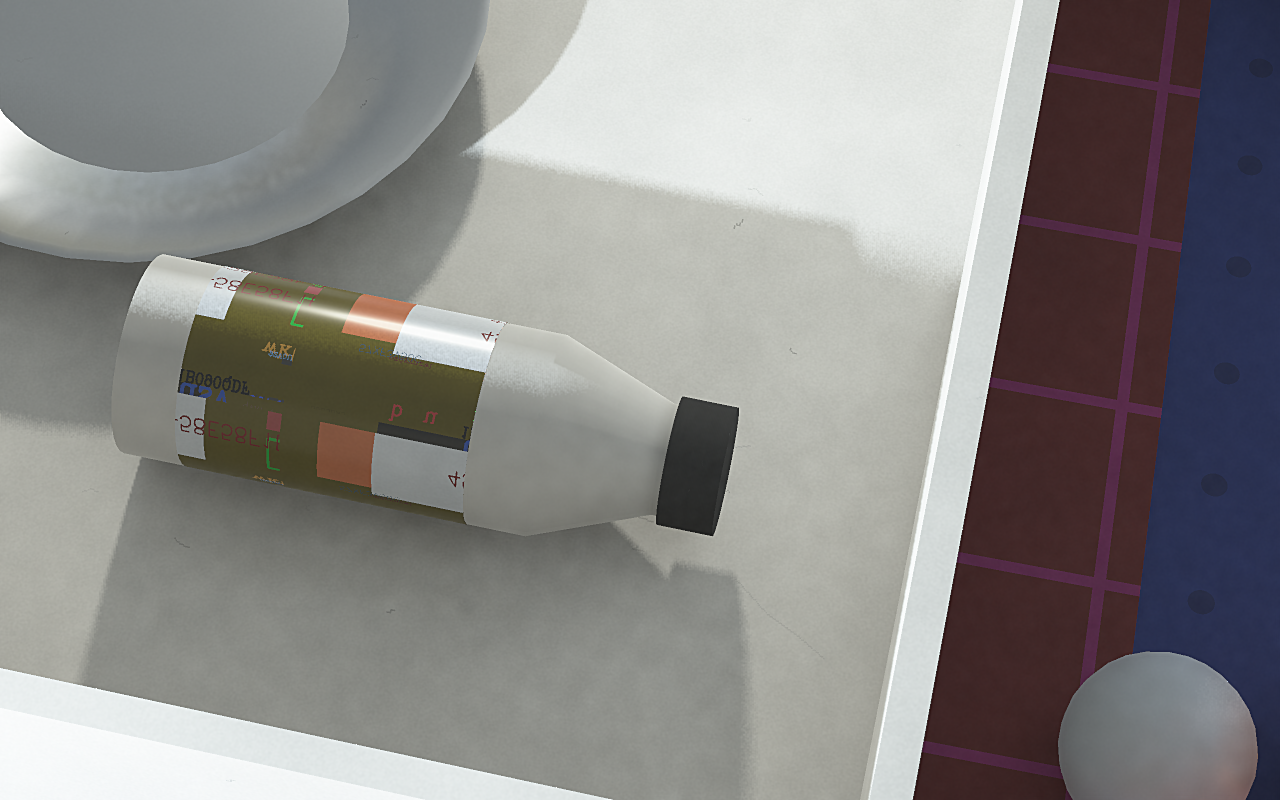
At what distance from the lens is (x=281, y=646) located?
648 mm

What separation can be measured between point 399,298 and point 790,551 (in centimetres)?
11.7

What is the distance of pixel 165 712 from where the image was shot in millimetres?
511

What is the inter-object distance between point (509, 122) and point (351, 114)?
4.1 centimetres

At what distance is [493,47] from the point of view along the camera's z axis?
0.740 metres

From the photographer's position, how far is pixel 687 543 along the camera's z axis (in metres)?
0.665

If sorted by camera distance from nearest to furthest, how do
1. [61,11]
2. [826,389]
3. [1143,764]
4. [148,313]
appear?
[1143,764]
[148,313]
[826,389]
[61,11]

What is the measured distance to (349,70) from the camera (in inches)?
28.63

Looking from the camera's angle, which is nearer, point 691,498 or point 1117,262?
point 691,498

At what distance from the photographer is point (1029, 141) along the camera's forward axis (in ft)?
1.911

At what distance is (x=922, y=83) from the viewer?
29.02 inches

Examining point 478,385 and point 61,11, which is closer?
point 478,385

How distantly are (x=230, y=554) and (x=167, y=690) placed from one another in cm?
3.7

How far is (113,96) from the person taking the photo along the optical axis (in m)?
0.723

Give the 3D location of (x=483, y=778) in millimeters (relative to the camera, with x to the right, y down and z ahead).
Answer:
(-28, 67, 506)

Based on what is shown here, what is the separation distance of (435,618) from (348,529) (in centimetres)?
3.1

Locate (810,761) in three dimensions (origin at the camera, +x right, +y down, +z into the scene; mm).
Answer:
(38, 81, 637)
